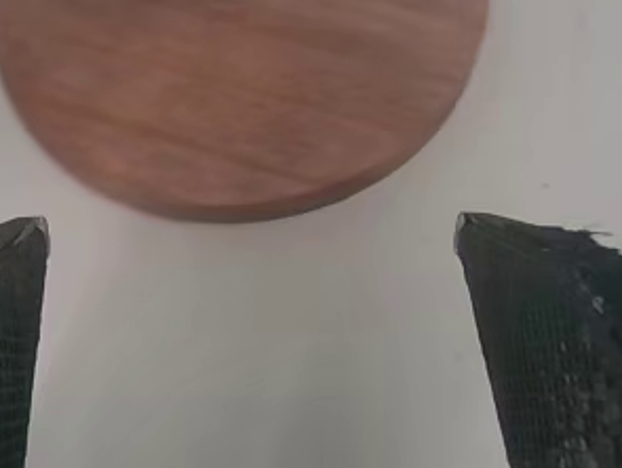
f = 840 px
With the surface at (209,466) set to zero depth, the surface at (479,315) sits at -73 mm.
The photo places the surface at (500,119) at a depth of 223 mm.
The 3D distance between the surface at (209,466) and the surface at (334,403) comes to 30 mm.
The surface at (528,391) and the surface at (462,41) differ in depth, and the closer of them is the surface at (528,391).
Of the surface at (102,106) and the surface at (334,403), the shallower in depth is the surface at (334,403).
